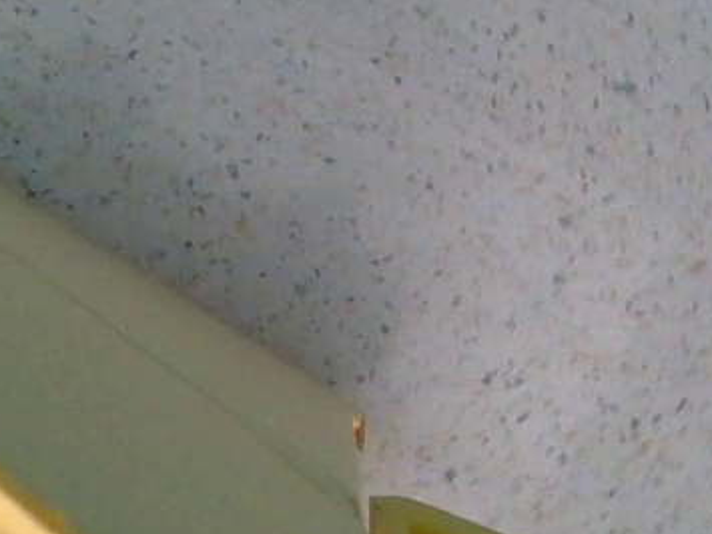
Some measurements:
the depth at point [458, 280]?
roughly 237mm
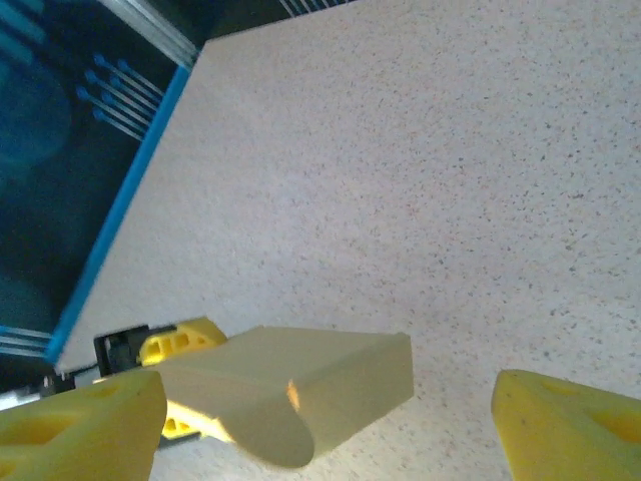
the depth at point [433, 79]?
roughly 436mm
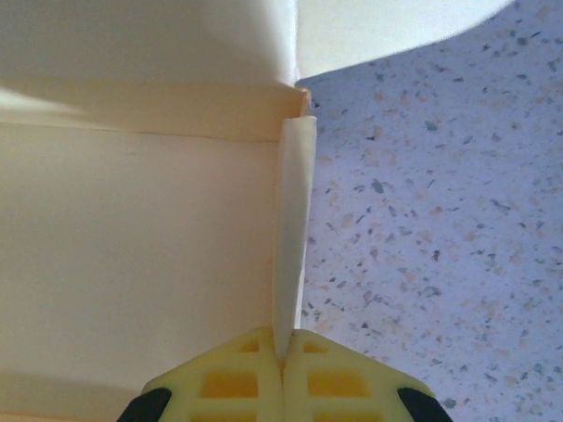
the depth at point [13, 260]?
roughly 122mm
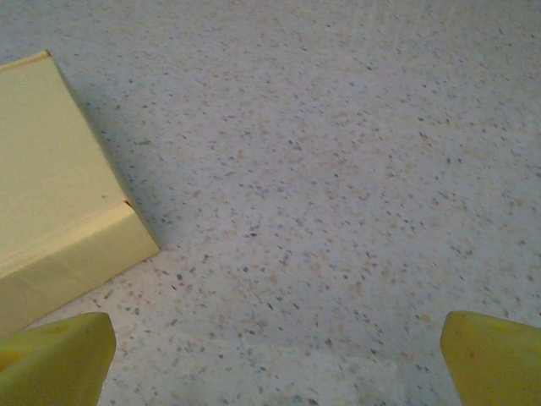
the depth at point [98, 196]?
roughly 143mm
